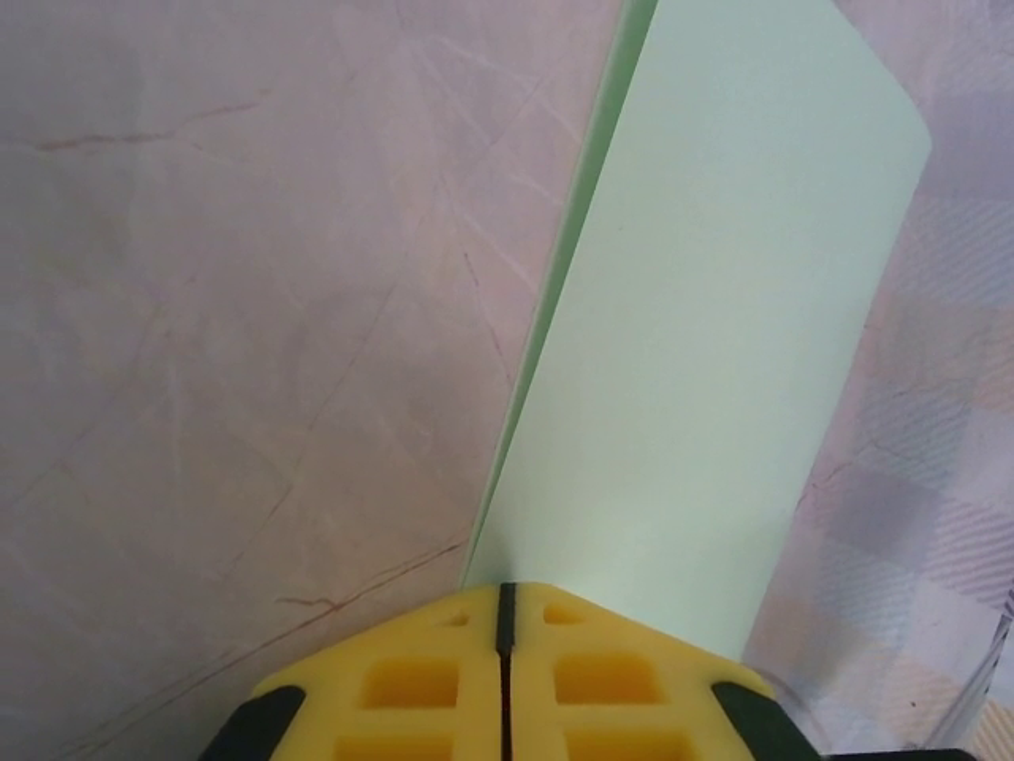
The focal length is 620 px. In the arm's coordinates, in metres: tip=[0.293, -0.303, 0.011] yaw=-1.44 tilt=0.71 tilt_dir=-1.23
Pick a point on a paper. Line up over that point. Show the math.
Paper: pixel (713, 319)
Going straight down, the gripper lands at: (498, 614)
Gap right in the picture ≈ 0.047 m
Gap up in the picture ≈ 0.038 m
Picture right, in the arm's axes = (cos(yaw), sin(yaw)) = (cos(-1.44), sin(-1.44)) = (0.130, -0.991)
Picture up, in the arm's axes = (-sin(yaw), cos(yaw)) = (0.991, 0.130)
Move = gap right × picture right + gap up × picture up = 0.047 × (0.130, -0.991) + 0.038 × (0.991, 0.130) = (0.044, -0.042) m
Goal = tip + move = (0.293, -0.303) + (0.044, -0.042) = (0.337, -0.345) m
Distance to move = √(0.044² + (-0.042)²) = 0.061 m
Lined up before moving (within 0.02 m)? 0.061 ≥ 0.02, so no
